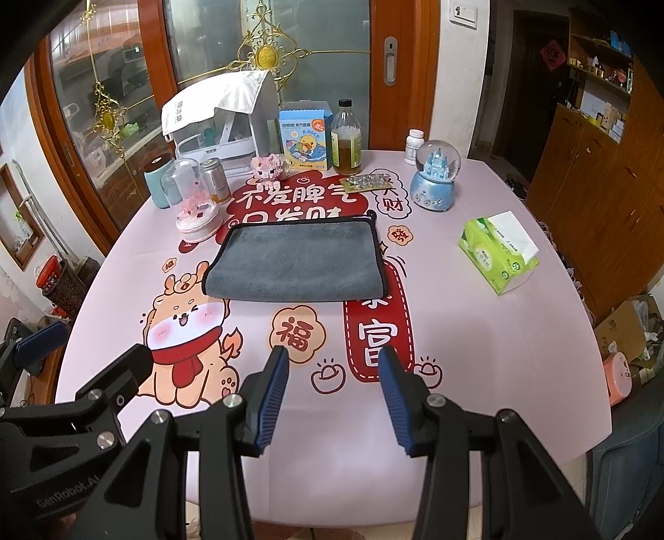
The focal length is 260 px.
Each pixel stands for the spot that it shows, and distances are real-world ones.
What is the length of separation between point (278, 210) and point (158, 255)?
296mm

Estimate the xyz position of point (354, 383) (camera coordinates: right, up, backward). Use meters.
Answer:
(0.028, -0.126, -0.310)

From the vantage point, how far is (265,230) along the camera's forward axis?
476 millimetres

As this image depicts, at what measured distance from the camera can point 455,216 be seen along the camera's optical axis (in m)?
0.508

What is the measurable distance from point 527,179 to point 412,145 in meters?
2.580

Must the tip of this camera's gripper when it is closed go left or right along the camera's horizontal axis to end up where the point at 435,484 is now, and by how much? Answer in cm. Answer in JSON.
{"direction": "right", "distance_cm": 2.5}

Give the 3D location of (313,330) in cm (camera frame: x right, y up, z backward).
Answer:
(-2.8, -6.3, -35.9)

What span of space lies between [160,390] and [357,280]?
1.168 feet

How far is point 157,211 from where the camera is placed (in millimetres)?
587

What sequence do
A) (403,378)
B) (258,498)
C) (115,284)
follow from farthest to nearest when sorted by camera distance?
1. (115,284)
2. (258,498)
3. (403,378)

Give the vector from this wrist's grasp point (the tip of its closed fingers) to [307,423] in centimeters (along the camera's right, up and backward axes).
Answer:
(-3.3, -13.3, -15.1)

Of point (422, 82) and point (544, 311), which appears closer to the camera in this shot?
point (544, 311)

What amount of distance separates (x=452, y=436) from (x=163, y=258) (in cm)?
58.6

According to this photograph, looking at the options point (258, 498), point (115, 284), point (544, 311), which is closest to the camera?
point (258, 498)

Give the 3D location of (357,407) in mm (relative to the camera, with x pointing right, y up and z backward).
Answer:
(31, -152, -291)

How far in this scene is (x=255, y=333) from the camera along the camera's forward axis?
0.357 meters

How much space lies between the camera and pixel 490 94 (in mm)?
1957

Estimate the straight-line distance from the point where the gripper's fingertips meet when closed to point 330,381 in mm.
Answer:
203

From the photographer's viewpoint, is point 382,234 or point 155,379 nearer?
point 155,379

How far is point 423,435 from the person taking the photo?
69 millimetres

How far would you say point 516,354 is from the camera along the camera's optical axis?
0.313 metres

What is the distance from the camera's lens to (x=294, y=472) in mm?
242

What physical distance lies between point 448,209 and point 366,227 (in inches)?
8.88

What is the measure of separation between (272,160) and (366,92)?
39.4cm

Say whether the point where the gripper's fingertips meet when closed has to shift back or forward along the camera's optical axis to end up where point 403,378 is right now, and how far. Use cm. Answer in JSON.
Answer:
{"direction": "back", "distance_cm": 3.3}

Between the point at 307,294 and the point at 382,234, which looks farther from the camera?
the point at 382,234

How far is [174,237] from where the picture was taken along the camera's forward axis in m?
0.505
